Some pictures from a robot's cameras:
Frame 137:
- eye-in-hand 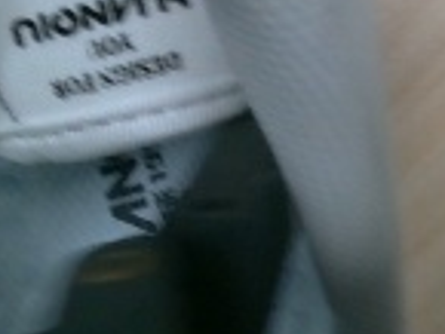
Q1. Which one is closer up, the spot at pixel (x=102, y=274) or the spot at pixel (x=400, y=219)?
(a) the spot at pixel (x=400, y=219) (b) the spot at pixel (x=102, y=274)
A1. (b) the spot at pixel (x=102, y=274)

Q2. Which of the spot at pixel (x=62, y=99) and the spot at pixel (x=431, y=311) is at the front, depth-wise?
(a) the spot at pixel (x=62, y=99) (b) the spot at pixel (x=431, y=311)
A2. (a) the spot at pixel (x=62, y=99)

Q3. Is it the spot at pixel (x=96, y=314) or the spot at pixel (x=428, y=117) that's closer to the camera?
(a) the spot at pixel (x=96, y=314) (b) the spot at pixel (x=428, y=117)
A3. (a) the spot at pixel (x=96, y=314)

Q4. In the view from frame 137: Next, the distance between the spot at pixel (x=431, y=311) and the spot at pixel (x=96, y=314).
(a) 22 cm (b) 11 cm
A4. (b) 11 cm

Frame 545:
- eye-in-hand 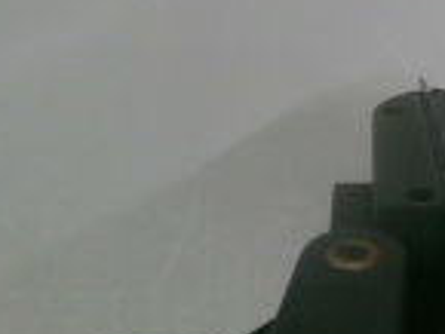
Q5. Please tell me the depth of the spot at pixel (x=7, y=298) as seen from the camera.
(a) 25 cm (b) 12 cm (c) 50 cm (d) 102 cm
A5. (b) 12 cm

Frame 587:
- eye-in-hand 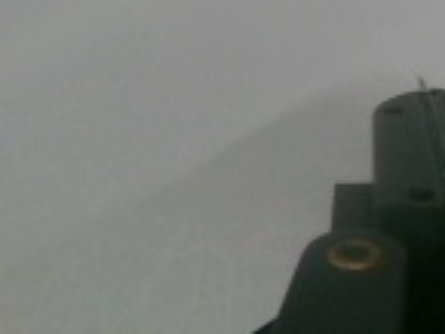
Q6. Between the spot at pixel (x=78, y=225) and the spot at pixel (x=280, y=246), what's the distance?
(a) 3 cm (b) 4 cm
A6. (b) 4 cm

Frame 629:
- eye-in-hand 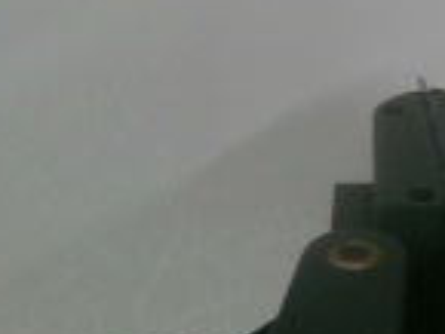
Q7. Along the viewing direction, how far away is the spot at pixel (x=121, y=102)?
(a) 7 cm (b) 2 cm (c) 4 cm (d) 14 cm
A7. (d) 14 cm

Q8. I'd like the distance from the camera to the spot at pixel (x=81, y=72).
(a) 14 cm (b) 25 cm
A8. (a) 14 cm

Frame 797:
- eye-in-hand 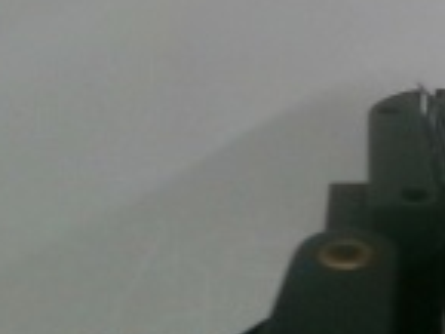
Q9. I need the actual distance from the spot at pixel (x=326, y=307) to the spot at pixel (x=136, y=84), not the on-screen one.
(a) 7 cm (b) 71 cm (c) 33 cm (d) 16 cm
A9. (a) 7 cm

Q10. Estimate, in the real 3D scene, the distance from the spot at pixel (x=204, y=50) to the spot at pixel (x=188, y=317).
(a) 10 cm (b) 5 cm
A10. (b) 5 cm

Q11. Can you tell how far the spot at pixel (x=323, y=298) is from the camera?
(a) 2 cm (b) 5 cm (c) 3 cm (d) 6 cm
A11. (d) 6 cm

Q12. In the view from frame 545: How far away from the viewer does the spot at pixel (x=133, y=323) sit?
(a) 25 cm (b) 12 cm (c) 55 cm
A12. (b) 12 cm

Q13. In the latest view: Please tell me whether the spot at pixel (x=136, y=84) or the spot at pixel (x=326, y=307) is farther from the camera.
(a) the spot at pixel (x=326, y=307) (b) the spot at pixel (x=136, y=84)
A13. (b) the spot at pixel (x=136, y=84)

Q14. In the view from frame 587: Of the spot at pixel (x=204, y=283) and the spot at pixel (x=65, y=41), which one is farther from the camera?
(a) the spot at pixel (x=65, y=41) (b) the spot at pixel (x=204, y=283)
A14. (a) the spot at pixel (x=65, y=41)

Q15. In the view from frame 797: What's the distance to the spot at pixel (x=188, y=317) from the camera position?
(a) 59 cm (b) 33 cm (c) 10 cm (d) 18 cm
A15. (c) 10 cm

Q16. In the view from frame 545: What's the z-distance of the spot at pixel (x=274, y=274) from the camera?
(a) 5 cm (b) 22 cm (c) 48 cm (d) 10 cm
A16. (d) 10 cm

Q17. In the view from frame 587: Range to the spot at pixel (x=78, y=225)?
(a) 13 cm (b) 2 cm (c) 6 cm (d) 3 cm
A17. (a) 13 cm

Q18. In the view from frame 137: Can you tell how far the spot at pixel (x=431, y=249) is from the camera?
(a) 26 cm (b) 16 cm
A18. (b) 16 cm

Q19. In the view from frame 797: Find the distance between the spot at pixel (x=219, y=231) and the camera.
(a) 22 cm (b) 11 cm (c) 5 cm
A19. (b) 11 cm

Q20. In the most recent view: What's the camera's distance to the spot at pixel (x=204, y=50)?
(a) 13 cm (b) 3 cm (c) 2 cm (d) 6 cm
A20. (a) 13 cm

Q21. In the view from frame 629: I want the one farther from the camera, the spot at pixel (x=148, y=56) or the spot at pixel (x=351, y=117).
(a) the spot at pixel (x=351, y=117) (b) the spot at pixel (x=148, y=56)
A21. (b) the spot at pixel (x=148, y=56)

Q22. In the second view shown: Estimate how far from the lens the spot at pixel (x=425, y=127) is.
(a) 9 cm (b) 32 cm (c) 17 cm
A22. (a) 9 cm

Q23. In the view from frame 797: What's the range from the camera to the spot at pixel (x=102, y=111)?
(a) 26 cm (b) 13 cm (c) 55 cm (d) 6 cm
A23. (b) 13 cm

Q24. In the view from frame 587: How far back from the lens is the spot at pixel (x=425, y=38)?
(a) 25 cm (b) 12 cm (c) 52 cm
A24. (b) 12 cm

